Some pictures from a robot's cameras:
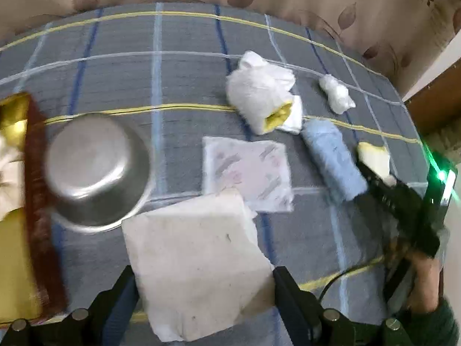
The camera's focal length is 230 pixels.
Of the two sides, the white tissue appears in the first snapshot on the right.
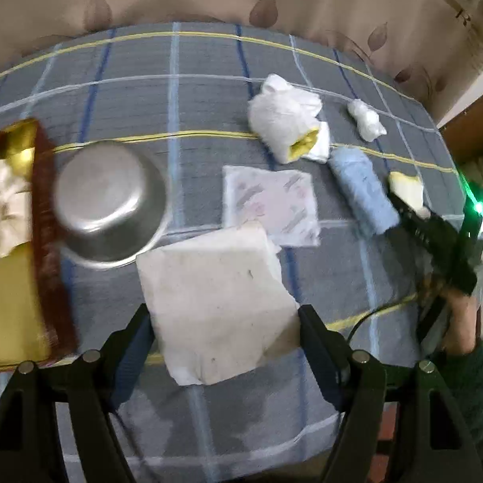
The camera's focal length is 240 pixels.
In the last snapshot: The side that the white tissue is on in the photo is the right.
